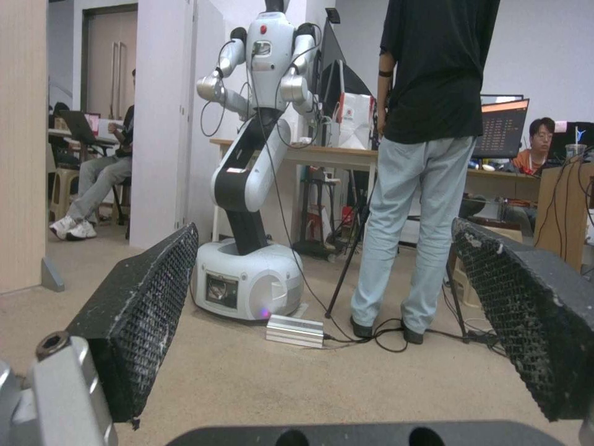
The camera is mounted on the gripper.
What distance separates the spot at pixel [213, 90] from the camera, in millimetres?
1492 mm.
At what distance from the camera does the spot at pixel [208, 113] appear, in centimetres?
241.9 cm.
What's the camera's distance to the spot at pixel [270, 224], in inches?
92.2 in.
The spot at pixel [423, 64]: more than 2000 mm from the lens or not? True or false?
False.
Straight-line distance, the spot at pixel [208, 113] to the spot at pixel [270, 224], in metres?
0.848 m.
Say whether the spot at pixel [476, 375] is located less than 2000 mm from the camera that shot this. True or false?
True.
